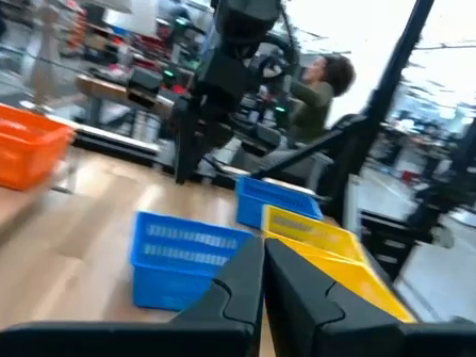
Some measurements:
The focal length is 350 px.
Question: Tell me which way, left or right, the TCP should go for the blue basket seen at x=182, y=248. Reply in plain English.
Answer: Aligning the TCP with the blue basket seen at x=182, y=248 requires a shift to the left.

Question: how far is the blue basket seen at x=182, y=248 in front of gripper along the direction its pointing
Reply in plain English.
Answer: Projected onto the approach axis, the distance from the fingertips to the blue basket seen at x=182, y=248 comes to 296 mm.

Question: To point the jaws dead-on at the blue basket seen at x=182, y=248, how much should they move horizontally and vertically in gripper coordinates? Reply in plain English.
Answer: To line the gripper up with the blue basket seen at x=182, y=248 in its own frame, it should move 82 mm to the left and 161 mm down.

